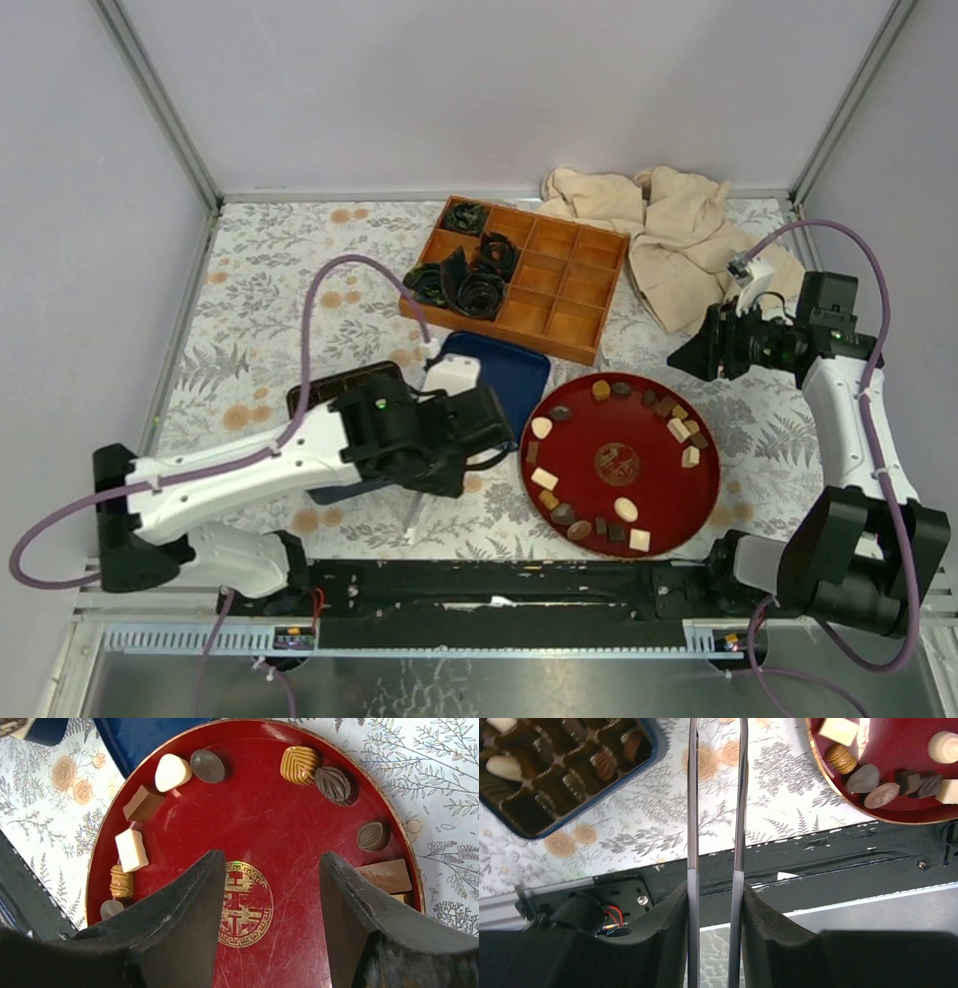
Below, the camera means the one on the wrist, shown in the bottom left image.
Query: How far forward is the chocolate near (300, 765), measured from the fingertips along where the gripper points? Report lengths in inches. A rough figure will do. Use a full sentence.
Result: In the gripper's forward direction, the gap from the tips to the chocolate near (300, 765) measures 5 inches.
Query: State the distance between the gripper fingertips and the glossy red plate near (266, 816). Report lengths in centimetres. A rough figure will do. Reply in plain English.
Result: Straight-line range from the fingertips to the glossy red plate near (266, 816): 18 centimetres.
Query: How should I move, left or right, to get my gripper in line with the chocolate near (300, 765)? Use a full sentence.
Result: In the photo, the chocolate near (300, 765) is found to the right of the gripper.
